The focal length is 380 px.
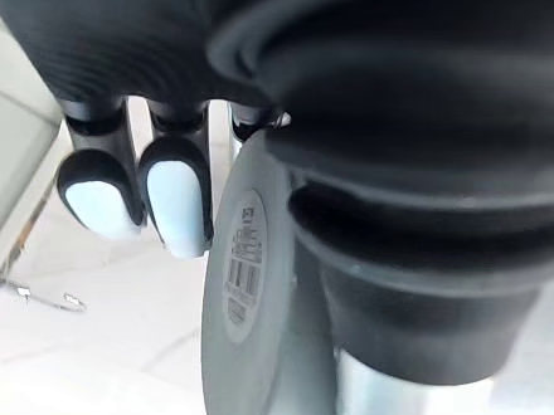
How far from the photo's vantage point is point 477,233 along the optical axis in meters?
0.055

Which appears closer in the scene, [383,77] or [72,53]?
[383,77]

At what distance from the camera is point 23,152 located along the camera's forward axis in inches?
41.85

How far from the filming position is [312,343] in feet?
0.245

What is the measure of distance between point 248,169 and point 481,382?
74 millimetres

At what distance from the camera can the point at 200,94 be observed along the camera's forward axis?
8.5 cm

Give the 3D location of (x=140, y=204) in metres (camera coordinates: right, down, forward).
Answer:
(-0.043, -0.001, 0.117)

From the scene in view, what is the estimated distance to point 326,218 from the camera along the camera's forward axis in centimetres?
6.2

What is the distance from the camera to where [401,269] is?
54 mm

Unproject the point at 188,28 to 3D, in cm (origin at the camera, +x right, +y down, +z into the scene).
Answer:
(-1.5, -3.0, 6.7)

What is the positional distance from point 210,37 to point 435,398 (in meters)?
0.071

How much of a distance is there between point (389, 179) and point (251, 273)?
0.052 metres

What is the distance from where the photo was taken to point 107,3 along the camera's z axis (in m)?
0.066

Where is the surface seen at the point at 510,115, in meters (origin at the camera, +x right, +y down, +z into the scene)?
(0.031, -0.012, 0.053)

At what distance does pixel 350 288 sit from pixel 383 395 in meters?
0.020

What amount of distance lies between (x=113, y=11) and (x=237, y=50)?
0.074 ft

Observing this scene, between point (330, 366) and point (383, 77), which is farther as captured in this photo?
point (330, 366)

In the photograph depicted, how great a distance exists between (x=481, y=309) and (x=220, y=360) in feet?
0.237

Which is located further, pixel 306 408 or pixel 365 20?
pixel 306 408

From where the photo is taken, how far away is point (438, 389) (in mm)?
62

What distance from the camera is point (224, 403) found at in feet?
0.319
